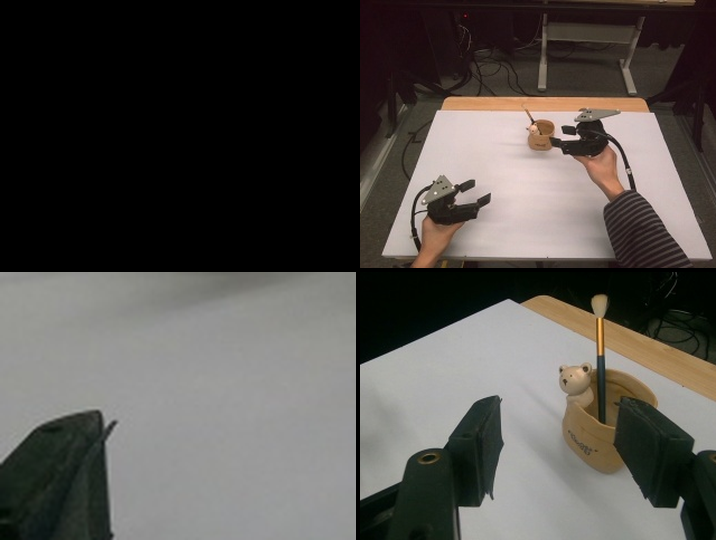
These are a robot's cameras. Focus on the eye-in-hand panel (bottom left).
In camera coordinates, the point at x=269, y=303 has a depth of 299 mm.
The point at x=125, y=378 and the point at x=269, y=306 are 94 mm apart.
Measured from the camera, the point at x=191, y=532 is 189 mm away.
